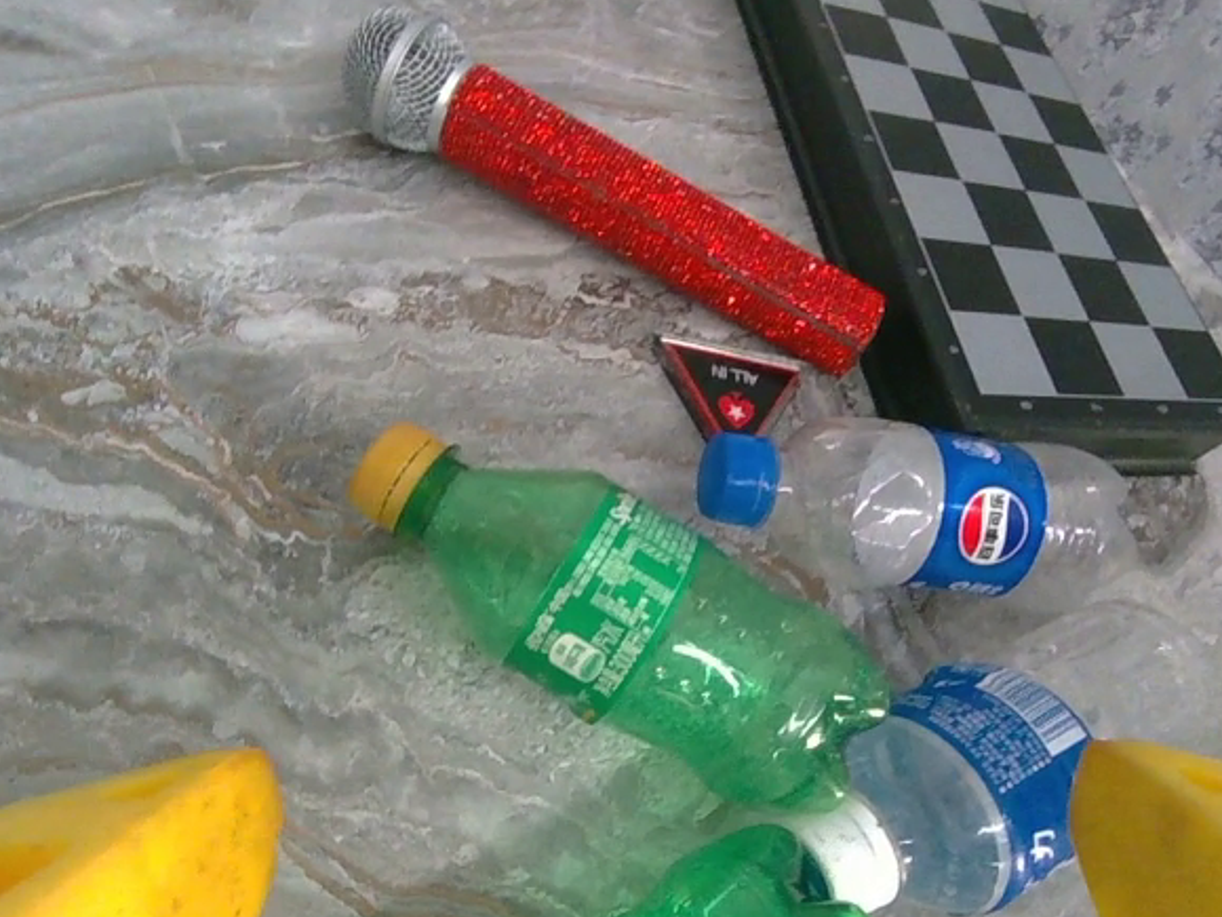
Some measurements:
10 centimetres: is the blue-labelled bottle at 885,502 wider than that?
=> no
width check, the green bottle at 580,587 vs 4 centimetres: is it wider
=> yes
Okay, and how long is the green bottle at 580,587?
=> 15.1 centimetres
How far off is the blue-labelled bottle at 885,502 from whoever took this picture?
=> 26.4 centimetres
Work out how long the blue-labelled bottle at 885,502 is.
=> 15.7 centimetres
Find the real distance, not the image one, between the blue label at 1001,722 and the green bottle at 580,587.
=> 12.5 centimetres
